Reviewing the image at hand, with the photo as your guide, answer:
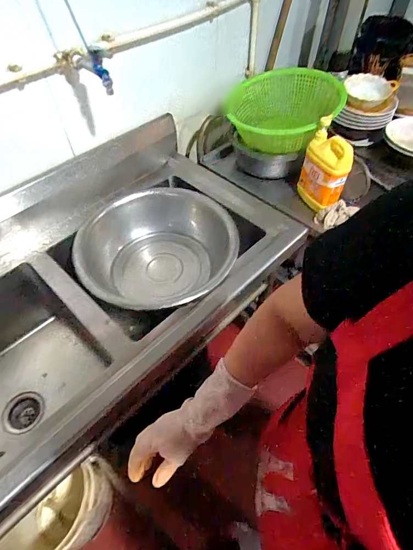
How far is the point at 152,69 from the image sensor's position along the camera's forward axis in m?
1.05

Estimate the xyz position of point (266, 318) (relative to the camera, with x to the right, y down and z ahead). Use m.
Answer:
(0.090, 0.065, 0.490)

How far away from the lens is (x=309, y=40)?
143.1 centimetres

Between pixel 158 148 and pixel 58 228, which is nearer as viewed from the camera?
pixel 58 228

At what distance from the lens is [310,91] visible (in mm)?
1172

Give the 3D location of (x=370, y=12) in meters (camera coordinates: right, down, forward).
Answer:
(0.677, -1.081, 1.355)

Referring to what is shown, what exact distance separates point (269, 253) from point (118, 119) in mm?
763

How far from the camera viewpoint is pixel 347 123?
1130 millimetres

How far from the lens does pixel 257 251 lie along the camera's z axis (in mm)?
931

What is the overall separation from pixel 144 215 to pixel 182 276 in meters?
0.26

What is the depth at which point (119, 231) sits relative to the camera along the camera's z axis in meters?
1.10

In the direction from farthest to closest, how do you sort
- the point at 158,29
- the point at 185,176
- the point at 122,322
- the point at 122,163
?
the point at 185,176 → the point at 122,163 → the point at 158,29 → the point at 122,322

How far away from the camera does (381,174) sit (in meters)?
1.10

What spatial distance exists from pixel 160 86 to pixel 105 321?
865 mm

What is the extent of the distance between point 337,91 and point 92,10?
84.7 cm

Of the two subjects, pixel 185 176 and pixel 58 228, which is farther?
pixel 185 176

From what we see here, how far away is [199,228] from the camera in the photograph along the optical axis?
3.631ft

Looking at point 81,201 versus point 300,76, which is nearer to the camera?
point 81,201

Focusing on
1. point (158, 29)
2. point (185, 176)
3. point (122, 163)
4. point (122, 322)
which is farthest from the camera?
point (185, 176)

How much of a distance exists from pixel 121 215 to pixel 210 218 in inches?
11.56

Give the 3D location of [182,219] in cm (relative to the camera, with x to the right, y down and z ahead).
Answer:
(-8.5, -19.5, 115.0)

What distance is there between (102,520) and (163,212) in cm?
108.0

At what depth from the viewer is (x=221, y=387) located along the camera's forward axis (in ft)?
1.62
